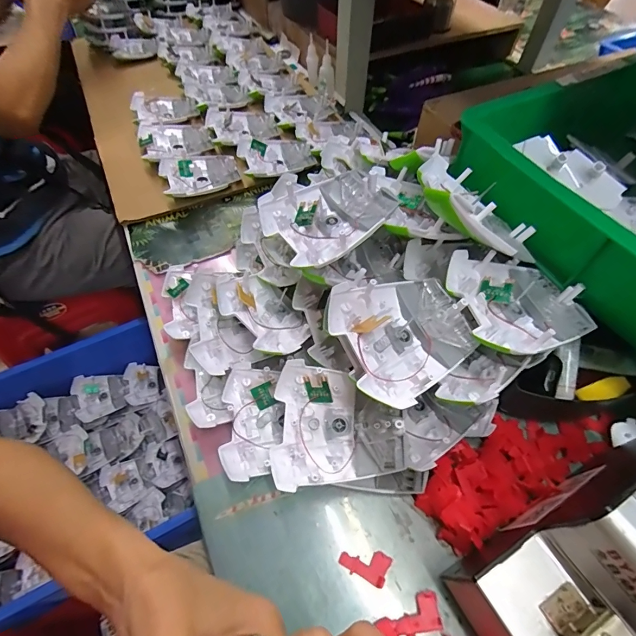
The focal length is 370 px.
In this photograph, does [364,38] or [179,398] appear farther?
[364,38]

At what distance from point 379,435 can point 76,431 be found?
2.400ft

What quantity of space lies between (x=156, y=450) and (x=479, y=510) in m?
0.697

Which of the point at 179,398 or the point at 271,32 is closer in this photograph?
the point at 179,398

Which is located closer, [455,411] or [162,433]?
[455,411]

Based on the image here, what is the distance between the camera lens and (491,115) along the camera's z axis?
0.353 meters

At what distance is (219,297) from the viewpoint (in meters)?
0.348

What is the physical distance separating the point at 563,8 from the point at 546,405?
0.765m

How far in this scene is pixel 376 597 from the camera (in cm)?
28.7

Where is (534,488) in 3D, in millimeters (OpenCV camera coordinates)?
(181, 142, 311)

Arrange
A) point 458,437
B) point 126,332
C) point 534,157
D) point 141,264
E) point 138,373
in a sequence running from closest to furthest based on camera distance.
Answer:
1. point 458,437
2. point 534,157
3. point 141,264
4. point 126,332
5. point 138,373

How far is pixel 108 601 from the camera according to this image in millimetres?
201

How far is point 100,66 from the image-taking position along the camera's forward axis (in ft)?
2.647

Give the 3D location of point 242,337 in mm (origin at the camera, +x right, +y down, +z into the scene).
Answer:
(-77, 20, 382)

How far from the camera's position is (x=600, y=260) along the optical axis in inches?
11.37

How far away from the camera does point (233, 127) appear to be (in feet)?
1.987

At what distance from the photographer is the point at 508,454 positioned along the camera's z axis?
12.78 inches

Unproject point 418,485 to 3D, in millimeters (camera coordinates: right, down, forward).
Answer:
(86, 143, 319)

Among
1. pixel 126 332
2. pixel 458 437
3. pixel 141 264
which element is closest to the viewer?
pixel 458 437

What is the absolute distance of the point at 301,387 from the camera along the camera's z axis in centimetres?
32.7

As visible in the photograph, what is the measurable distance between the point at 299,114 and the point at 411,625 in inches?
26.96

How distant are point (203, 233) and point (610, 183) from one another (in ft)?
1.494

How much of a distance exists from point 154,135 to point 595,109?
601 millimetres
